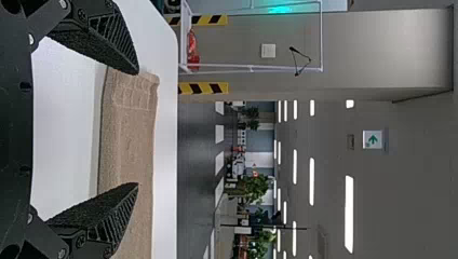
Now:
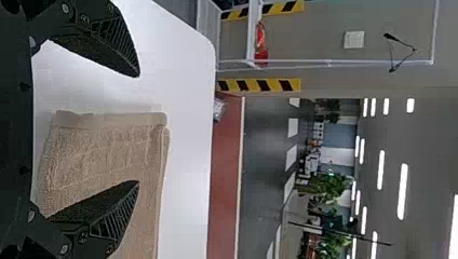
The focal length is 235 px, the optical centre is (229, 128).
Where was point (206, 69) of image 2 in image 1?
[172, 53]
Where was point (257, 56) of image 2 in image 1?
[190, 61]
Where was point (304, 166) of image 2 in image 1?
[231, 171]
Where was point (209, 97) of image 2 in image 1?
[174, 75]
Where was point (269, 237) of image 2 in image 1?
[203, 244]
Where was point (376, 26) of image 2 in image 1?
[284, 40]
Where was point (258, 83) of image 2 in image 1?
[191, 86]
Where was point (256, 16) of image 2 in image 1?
[187, 25]
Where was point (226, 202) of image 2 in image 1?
hidden
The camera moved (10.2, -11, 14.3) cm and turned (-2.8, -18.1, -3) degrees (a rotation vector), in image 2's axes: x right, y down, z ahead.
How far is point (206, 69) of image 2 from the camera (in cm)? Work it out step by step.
In image 1: (172, 53)
Lens distortion: small
Corrected for the turn = (172, 53) rotated by (2.8, 18.1, 3) degrees = (251, 41)
Parallax in x = 251 − 206 = 45 px
Pixels from centre = 251 − 229 = 22 px
Depth = (focal length × move right − pixels from centre × move ahead) ÷ parallax = (235 × 10.2 − 22 × 14.3) ÷ 45 = (2397 − 314.6) ÷ 45 = 2082.4 ÷ 45 = 46.3 cm
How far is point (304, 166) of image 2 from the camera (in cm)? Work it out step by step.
In image 1: (231, 171)
Lens distortion: small
Corrected for the turn = (231, 171) rotated by (2.8, 18.1, 3) degrees = (306, 163)
Parallax in y = 163 − 166 = -3 px, too small to triangulate
Estimated depth ≈ 916.9 cm
